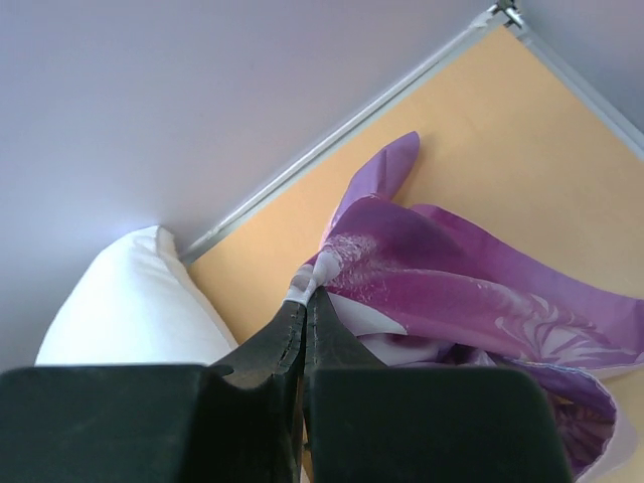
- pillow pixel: column 131, row 303
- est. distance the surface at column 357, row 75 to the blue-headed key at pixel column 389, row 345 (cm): not found
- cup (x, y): not in the image
